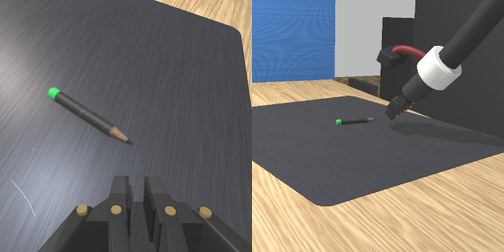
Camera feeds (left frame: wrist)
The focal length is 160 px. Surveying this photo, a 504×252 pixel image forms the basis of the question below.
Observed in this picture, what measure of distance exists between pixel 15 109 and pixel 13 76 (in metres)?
0.038

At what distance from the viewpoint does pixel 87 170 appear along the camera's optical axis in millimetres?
123

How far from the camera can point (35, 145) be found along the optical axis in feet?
0.402

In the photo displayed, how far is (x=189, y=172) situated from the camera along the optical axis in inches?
5.50

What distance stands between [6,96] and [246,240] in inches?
8.97

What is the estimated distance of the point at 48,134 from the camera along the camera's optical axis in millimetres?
129

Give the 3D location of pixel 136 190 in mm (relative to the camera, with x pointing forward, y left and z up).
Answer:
(124, -8, -50)

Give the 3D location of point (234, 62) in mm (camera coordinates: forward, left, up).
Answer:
(226, -146, 86)

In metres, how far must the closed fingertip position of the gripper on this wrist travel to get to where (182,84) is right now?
0.137

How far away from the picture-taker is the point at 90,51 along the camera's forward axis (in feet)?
0.596

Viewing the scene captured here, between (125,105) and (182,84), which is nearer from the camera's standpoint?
(125,105)

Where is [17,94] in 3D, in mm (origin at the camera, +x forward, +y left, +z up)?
(139, 99, 29)

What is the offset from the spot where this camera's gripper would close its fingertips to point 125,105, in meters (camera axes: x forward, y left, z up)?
(0.056, 0.007, 0.061)

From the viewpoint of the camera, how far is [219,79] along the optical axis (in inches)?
8.02

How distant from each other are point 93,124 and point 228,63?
204mm

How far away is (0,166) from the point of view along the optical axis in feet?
0.363

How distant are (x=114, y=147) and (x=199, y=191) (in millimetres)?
79

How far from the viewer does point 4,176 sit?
0.109 m

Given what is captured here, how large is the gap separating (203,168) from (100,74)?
0.444 feet

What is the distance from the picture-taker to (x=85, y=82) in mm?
161

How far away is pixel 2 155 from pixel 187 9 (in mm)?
332
